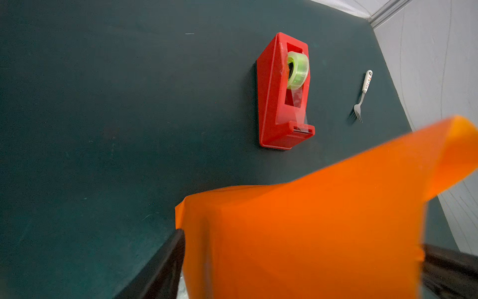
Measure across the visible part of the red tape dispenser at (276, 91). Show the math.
Actual size ~ 7.6 cm
Edges: (257, 92), (308, 90)
Size in the image = sqrt((308 - 257)**2 + (92 - 90)**2) = 51 px
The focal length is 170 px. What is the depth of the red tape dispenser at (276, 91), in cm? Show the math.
Depth = focal length * actual size / size in the image = 170 * 7.6 / 51 = 25.3 cm
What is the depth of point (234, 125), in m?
0.255
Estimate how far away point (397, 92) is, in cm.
52.1
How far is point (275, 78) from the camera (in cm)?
24.3
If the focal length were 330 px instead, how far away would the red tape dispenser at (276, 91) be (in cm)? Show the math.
Depth = focal length * actual size / size in the image = 330 * 7.6 / 51 = 49.2 cm
